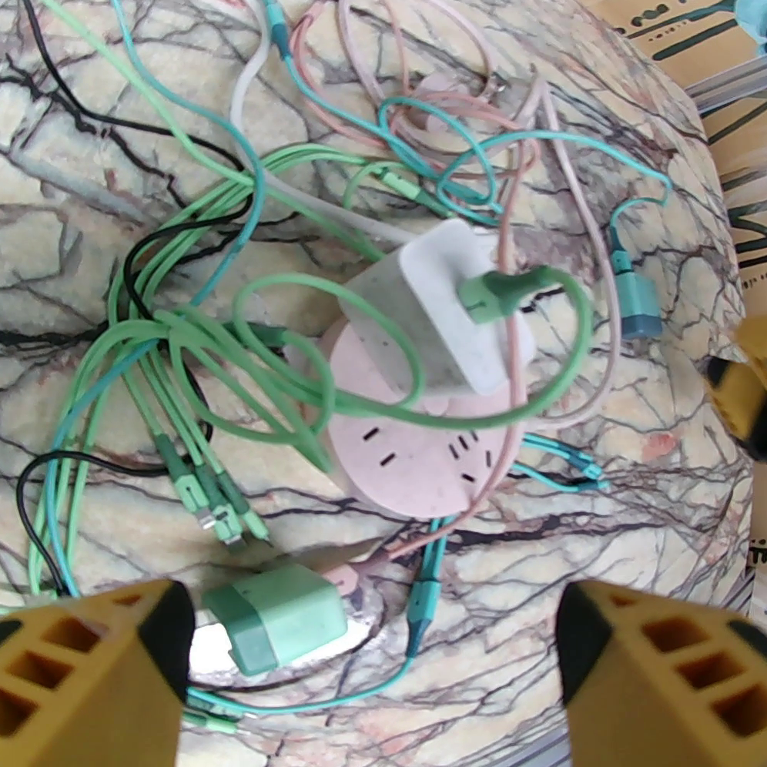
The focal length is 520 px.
Question: Should the gripper head right in the camera's view if it wants to get sideways closer to the plug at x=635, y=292? Answer in JSON.
Answer: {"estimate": "yes"}

Question: Is `depth(the white adapter block at x=413, y=286) - depth(the plug)` positive or negative? Answer in JSON.
Answer: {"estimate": "negative"}

Question: Scanning the gripper right-to-left across the camera view, does it line up with the plug after or before crossing where it is now? Answer in JSON.
Answer: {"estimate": "before"}

Question: A rangefinder aimed at the white adapter block at x=413, y=286 accidentally measured the plug instead. Is the resulting reading for the white adapter block at x=413, y=286 too high or too low? Answer in JSON.
Answer: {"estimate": "too high"}

